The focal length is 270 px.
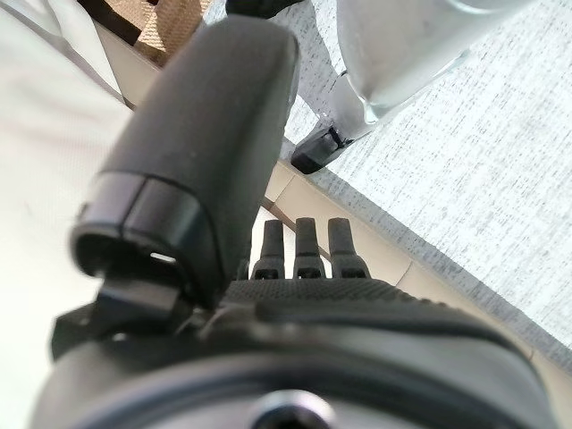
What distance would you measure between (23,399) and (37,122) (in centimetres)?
28.2

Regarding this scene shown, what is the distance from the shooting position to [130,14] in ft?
1.694

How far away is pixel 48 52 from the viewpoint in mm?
350

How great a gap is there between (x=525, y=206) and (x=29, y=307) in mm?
857

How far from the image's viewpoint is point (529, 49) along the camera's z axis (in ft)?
1.713

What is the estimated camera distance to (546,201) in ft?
1.887

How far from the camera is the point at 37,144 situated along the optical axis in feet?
0.930

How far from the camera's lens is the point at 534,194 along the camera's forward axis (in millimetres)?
576

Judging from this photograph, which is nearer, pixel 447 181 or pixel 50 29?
pixel 50 29

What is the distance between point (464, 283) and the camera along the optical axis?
0.656 meters

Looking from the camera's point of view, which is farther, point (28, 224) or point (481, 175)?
point (481, 175)

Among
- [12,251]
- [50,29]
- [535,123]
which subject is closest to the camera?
[12,251]

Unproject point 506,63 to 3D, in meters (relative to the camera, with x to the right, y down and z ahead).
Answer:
(0.481, -0.297, 0.536)

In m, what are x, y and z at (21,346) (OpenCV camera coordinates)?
(-0.228, 0.125, 0.251)

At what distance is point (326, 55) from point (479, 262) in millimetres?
586

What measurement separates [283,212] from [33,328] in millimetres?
294

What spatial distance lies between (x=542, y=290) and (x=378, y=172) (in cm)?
46.3

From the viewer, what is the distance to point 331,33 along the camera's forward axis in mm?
583

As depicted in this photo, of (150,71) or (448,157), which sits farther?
(448,157)

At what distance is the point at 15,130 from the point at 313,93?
53.8cm

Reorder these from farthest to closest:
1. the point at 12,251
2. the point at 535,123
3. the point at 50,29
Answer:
the point at 535,123 > the point at 50,29 > the point at 12,251

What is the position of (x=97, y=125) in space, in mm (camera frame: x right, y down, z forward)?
(-199, -104, 323)

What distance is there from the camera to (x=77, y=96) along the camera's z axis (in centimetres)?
33.6
